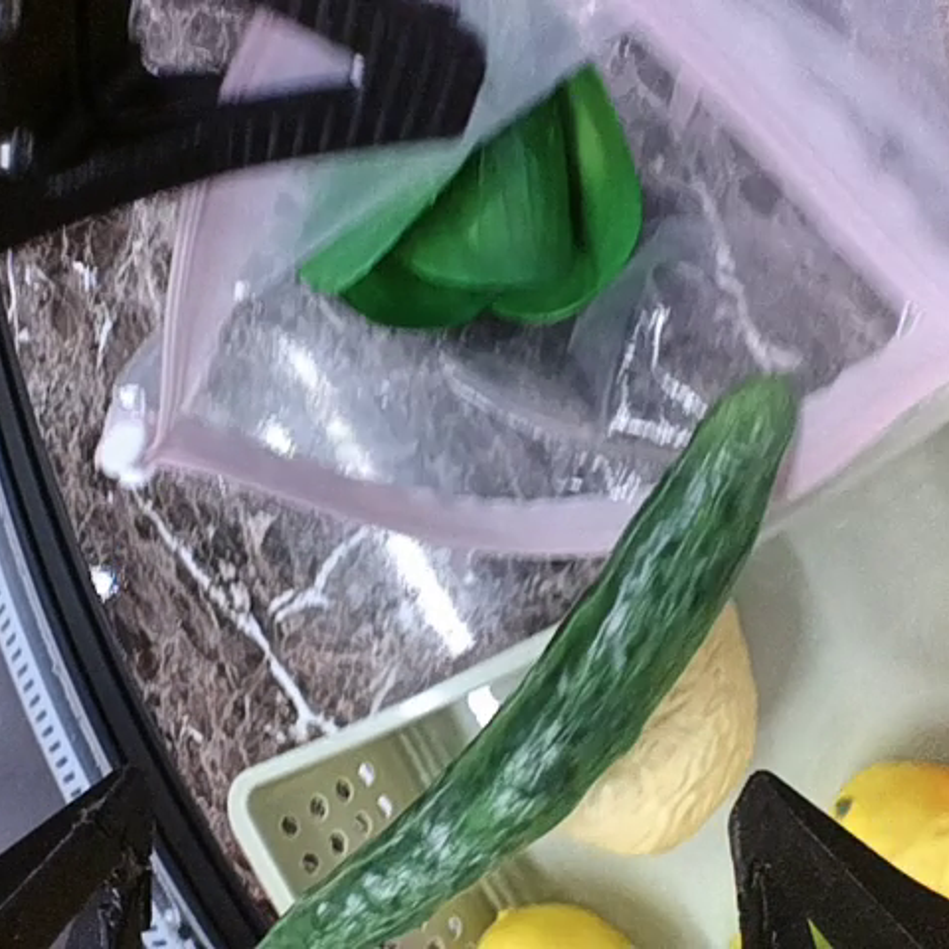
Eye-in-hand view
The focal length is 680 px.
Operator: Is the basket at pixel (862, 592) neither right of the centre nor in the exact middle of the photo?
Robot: no
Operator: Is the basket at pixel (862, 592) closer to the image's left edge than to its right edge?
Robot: no
